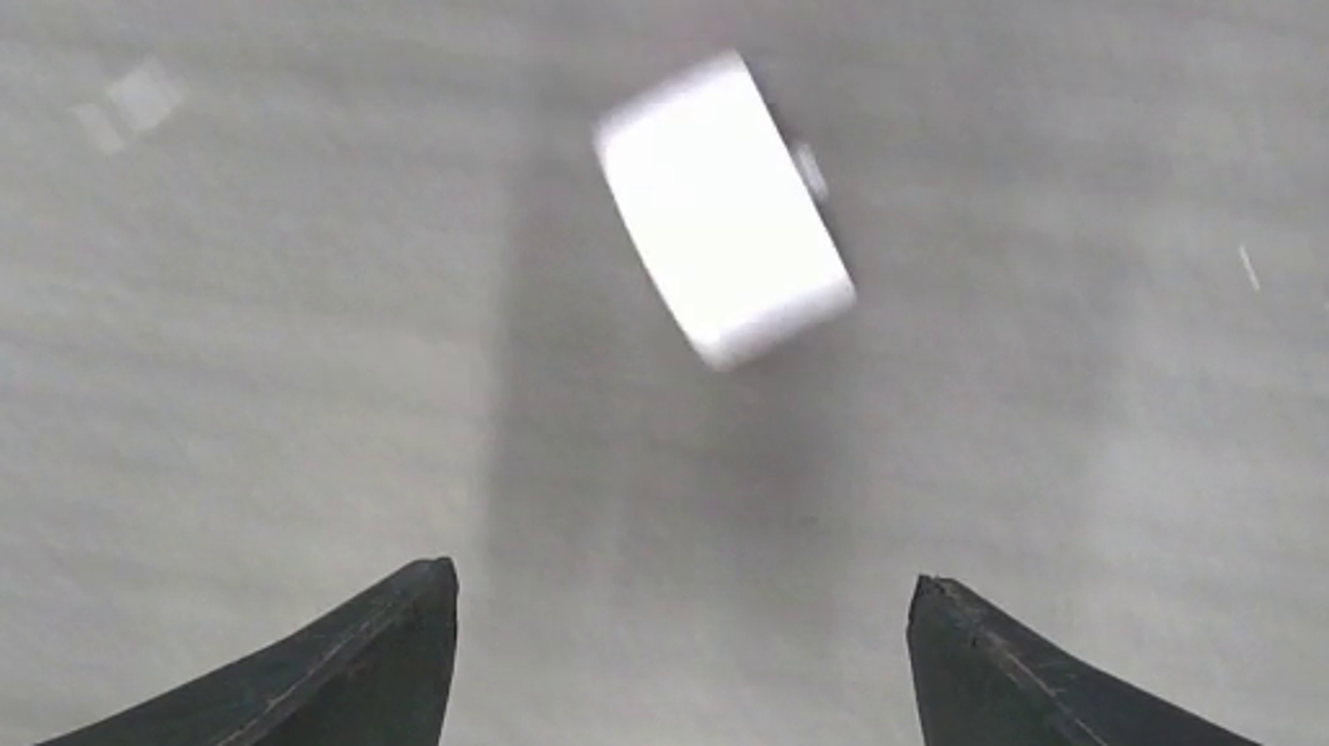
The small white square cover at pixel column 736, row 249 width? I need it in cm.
3.6 cm

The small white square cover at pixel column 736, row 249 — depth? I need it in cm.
20.5 cm

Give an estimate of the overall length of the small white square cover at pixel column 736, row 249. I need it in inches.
2.2 in

